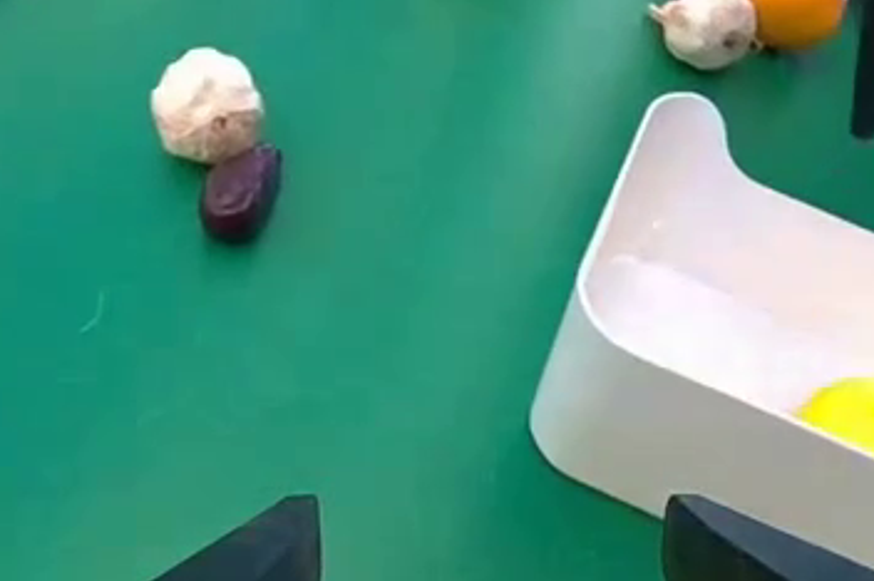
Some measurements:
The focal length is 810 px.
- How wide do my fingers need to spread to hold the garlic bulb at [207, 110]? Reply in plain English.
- The true width of the garlic bulb at [207, 110] is 4.2 centimetres.
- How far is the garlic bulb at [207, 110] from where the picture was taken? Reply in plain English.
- From the viewpoint of this photo, the garlic bulb at [207, 110] is 32.2 centimetres away.
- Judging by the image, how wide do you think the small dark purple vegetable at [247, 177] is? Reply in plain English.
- Measured across, the small dark purple vegetable at [247, 177] comes to 2.7 centimetres.
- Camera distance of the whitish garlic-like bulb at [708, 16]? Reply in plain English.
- The whitish garlic-like bulb at [708, 16] appears at a camera distance of 43.1 centimetres.
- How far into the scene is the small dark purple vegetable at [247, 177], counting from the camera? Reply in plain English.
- From the viewpoint of this photo, the small dark purple vegetable at [247, 177] is 32.2 centimetres away.
